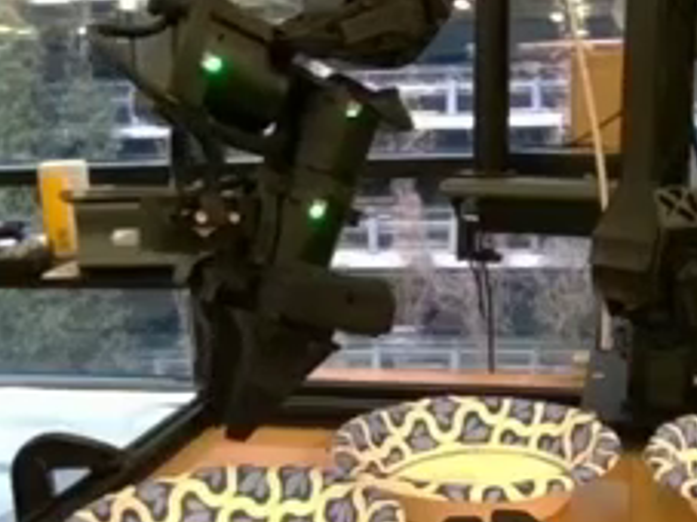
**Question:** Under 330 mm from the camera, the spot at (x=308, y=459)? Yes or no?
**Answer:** no

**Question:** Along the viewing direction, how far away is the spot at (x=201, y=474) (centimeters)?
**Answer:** 59.3

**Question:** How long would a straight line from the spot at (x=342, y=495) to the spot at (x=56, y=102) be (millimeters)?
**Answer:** 3143

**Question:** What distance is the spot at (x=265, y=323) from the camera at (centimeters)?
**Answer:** 54.5

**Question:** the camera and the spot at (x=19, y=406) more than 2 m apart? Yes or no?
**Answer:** yes

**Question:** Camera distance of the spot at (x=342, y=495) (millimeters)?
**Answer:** 574

